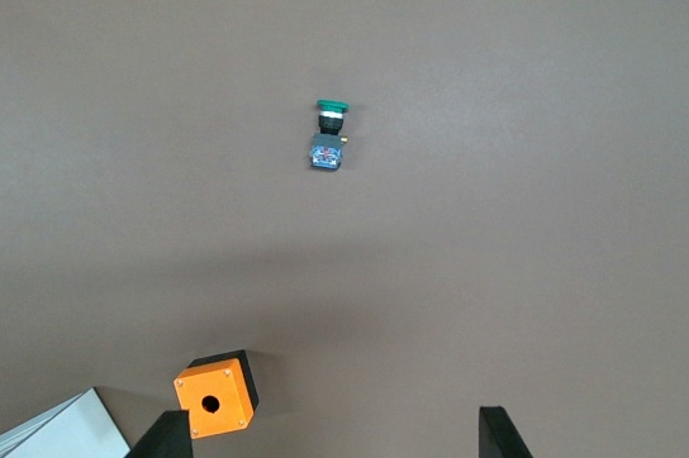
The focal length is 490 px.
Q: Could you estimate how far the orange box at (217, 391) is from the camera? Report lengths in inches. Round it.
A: 23
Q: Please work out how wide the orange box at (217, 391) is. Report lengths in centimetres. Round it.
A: 9
